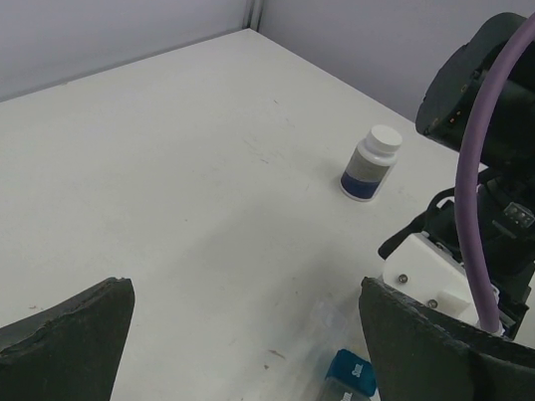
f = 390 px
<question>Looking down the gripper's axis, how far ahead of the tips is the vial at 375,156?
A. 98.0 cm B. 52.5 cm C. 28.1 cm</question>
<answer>C</answer>
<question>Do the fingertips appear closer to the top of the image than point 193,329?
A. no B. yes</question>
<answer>B</answer>
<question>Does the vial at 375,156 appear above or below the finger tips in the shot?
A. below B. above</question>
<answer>B</answer>
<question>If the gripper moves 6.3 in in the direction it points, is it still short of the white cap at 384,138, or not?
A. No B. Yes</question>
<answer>B</answer>
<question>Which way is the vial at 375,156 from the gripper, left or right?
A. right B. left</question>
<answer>A</answer>
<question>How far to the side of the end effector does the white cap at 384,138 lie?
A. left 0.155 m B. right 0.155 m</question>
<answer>B</answer>
